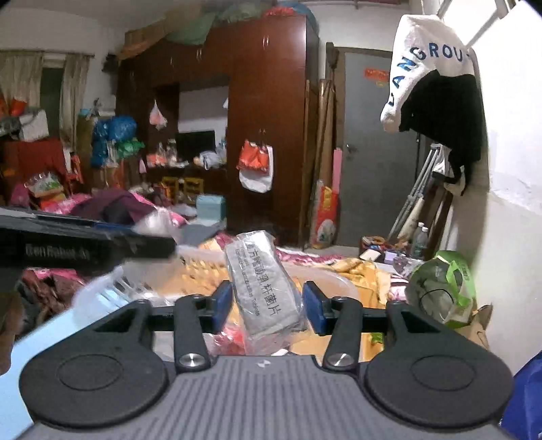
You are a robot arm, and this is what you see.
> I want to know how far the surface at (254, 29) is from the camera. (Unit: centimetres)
I'd estimate 191.7 cm.
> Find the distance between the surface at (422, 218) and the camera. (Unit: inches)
Estimated at 53.6 in.
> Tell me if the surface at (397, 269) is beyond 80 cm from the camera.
yes
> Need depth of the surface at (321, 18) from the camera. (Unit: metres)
2.090 m, roughly.
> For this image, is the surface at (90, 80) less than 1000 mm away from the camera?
no
